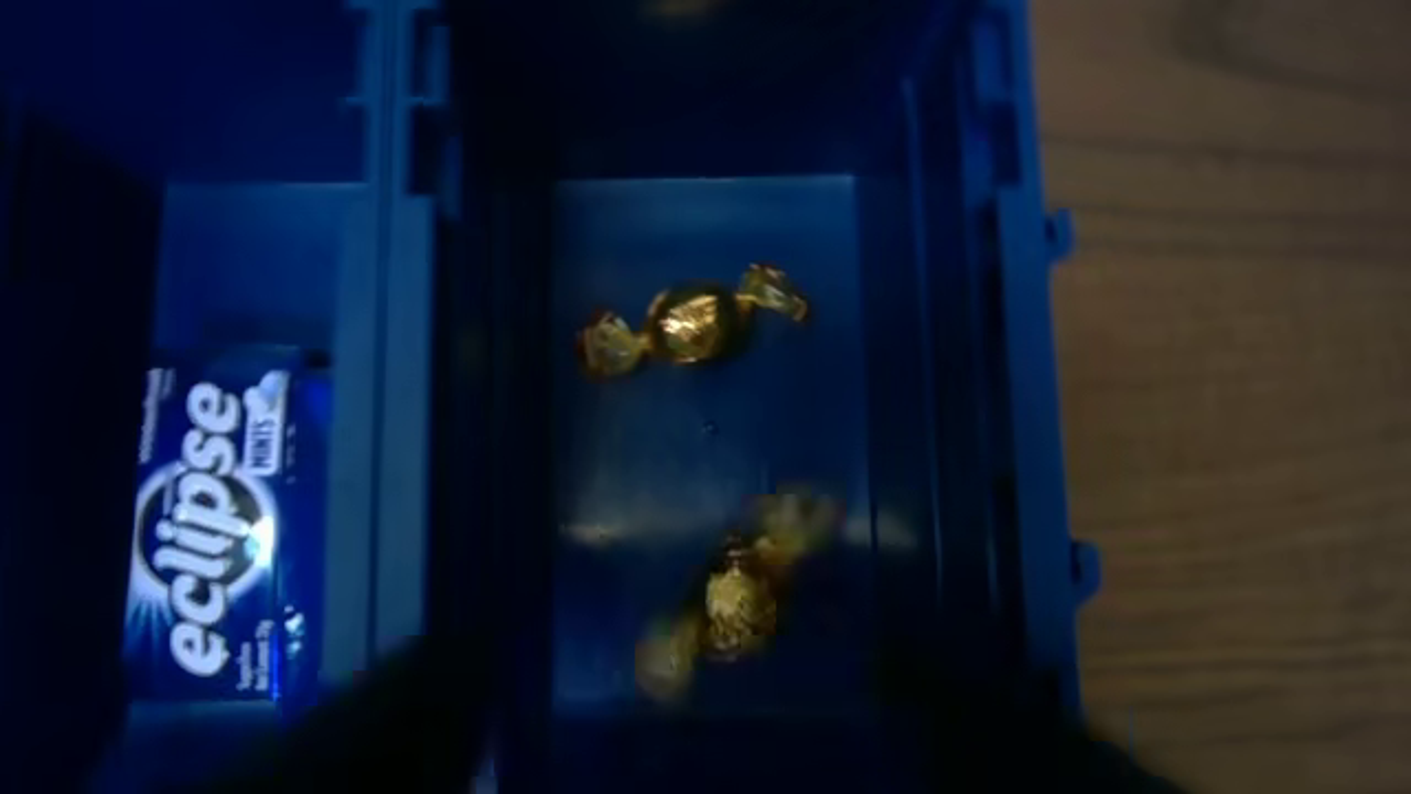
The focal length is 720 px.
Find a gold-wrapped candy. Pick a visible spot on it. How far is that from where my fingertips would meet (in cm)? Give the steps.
Where the fingertips would meet: at (704, 626), depth ≈ 9.9 cm
Gold-wrapped candy: at (697, 312), depth ≈ 17.7 cm
Forward = object depth - fingertip depth = 17.7 - 9.9 = 7.8 cm
Right of the fingertips ≈ -0.1 cm
Down from the fingertips ≈ -5.3 cm
Straight-line distance = √(forward² + right² + down²) = √(7.8² + (-0.1)² + (-5.3)²) = 9.4 cm
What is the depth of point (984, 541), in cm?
11.6
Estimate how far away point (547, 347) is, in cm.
17.9
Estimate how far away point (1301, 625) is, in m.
0.187
